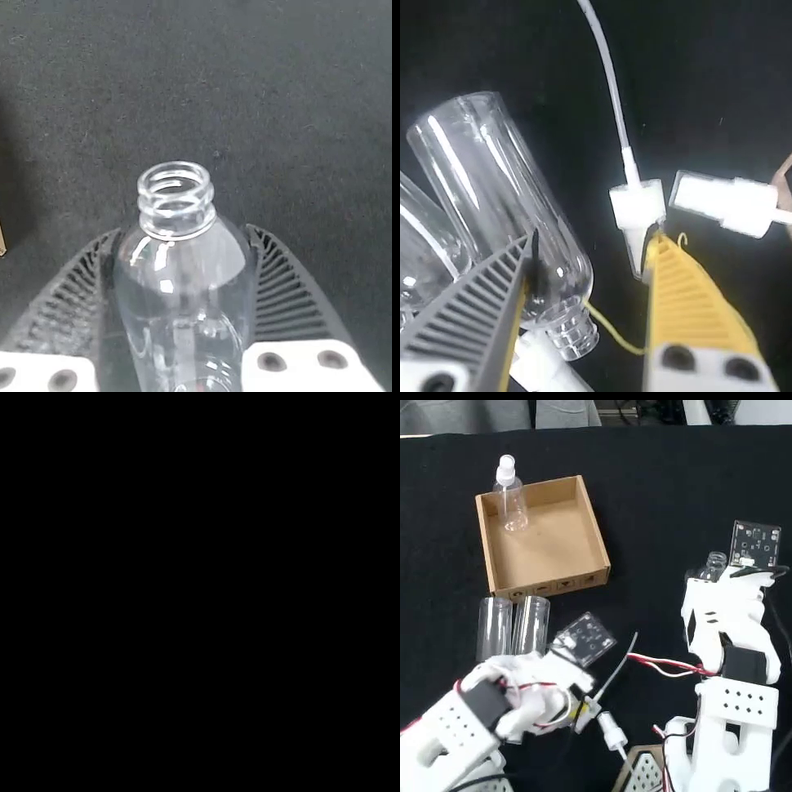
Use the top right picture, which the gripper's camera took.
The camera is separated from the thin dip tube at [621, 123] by 7.1 inches.
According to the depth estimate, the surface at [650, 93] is 7.3 inches from the camera.
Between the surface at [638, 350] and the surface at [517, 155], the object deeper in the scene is the surface at [638, 350].
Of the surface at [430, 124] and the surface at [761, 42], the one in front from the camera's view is the surface at [430, 124].
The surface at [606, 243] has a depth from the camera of 7.2 inches.
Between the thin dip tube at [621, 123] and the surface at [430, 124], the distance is 3.4 inches.
